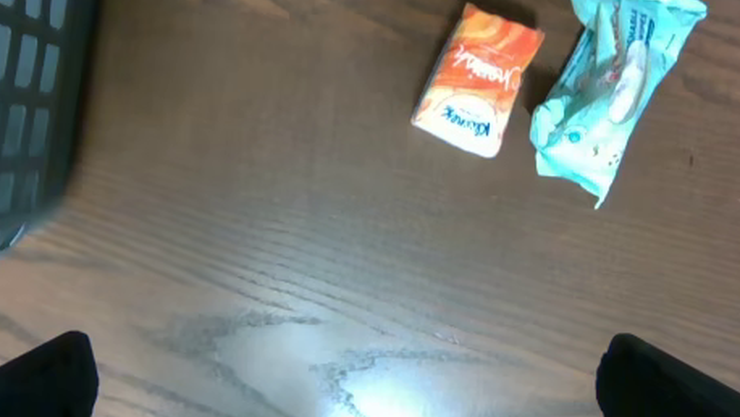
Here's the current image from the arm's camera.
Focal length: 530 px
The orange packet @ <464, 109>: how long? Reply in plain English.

Measured end to end, the orange packet @ <464, 109> is approximately 7 centimeters.

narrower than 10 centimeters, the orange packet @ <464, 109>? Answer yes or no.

yes

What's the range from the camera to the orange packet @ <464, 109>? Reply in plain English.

The orange packet @ <464, 109> is at a depth of 29 centimeters.

